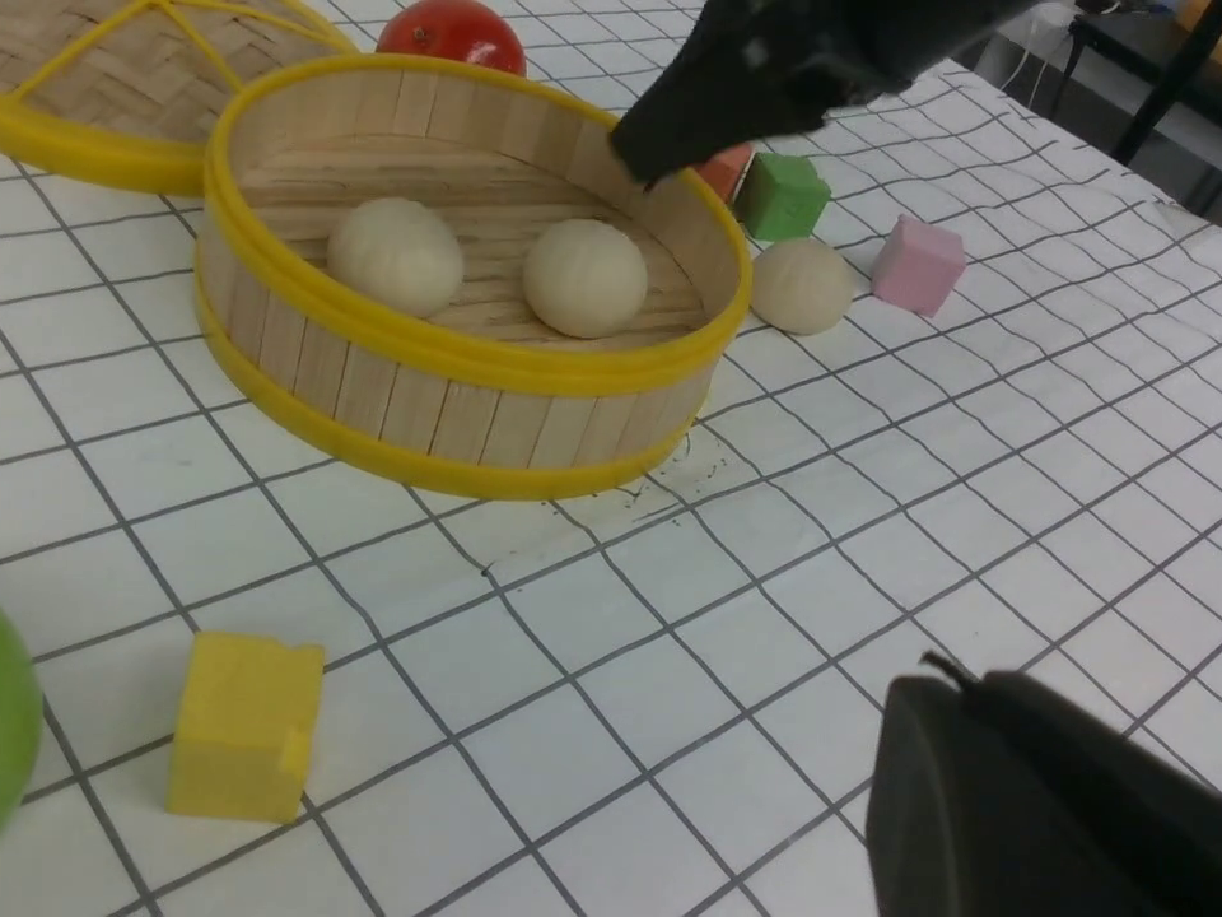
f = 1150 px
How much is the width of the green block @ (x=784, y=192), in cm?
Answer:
4.5 centimeters
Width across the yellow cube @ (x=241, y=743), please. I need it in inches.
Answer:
1.3 inches
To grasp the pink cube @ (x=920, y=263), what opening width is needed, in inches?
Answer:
1.7 inches
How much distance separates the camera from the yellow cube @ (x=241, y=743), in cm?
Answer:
28.8 centimeters
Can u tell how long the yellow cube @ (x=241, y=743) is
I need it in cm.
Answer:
4.7 centimeters
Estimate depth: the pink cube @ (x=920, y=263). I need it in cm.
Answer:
60.5 centimeters
